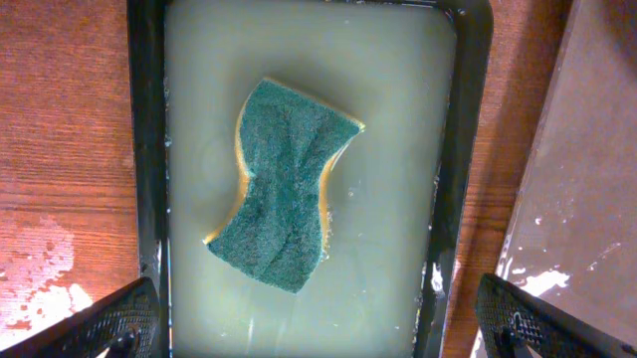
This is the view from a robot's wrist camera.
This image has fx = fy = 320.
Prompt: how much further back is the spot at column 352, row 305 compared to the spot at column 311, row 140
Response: 1.9in

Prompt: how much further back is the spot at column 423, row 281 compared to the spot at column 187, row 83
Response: 1.2in

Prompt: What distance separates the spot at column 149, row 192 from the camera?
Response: 7.6in

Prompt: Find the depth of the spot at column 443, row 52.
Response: 8.0in

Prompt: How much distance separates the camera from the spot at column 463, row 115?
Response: 7.5in

